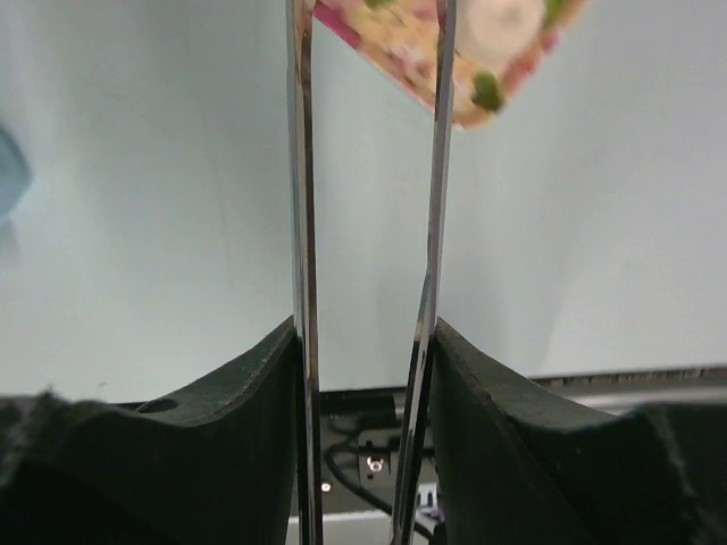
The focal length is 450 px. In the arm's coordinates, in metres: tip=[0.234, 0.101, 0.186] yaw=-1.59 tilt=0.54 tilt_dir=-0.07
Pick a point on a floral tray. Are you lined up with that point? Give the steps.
Floral tray: pixel (506, 36)
Going straight down, the gripper lands at: (361, 215)
Error right in the picture ≈ 0.082 m
Error up in the picture ≈ 0.108 m
Picture right, in the arm's axes = (cos(yaw), sin(yaw)) = (cos(-1.59), sin(-1.59)) = (-0.019, -1.000)
Picture up, in the arm's axes = (-sin(yaw), cos(yaw)) = (1.000, -0.019)
Move = error right × picture right + error up × picture up = 0.082 × (-0.019, -1.000) + 0.108 × (1.000, -0.019) = (0.106, -0.084) m
Target = tip + move = (0.234, 0.101) + (0.106, -0.084) = (0.340, 0.017) m
Length of the move = √(0.106² + (-0.084)²) = 0.135 m
Lined up (within 0.02 m)? 0.135 ≥ 0.02, so no
